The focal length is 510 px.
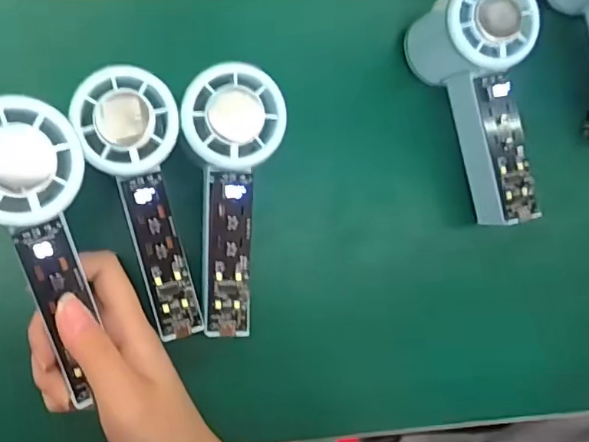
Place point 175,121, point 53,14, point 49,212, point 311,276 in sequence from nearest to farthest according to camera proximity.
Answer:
point 49,212 → point 175,121 → point 53,14 → point 311,276

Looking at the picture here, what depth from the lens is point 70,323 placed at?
22.6 centimetres

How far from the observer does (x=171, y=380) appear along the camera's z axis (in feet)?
0.876

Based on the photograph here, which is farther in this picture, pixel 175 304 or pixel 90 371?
pixel 175 304

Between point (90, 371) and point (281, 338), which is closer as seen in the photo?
point (90, 371)

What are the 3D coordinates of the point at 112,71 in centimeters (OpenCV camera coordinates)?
(-9.9, -8.0, 26.0)

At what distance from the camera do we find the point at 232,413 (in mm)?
646

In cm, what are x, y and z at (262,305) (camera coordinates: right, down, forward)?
(-4.5, 10.1, 62.8)

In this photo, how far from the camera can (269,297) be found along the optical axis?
0.624 metres

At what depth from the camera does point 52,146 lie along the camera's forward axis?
0.721ft

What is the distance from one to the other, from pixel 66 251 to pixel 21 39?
0.801 feet

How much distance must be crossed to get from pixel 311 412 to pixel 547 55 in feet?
1.417

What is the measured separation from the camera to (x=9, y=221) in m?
0.210

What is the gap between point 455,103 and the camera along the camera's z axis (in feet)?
1.194

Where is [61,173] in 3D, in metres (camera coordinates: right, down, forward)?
(-0.109, -0.022, 0.223)

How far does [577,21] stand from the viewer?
40.8cm

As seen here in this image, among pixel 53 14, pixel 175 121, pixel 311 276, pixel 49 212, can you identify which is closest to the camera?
pixel 49 212

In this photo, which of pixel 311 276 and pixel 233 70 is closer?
pixel 233 70

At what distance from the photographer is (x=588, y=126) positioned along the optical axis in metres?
0.403

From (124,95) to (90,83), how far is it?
0.019 m

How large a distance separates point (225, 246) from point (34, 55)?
0.820 feet

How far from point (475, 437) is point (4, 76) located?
50.6cm
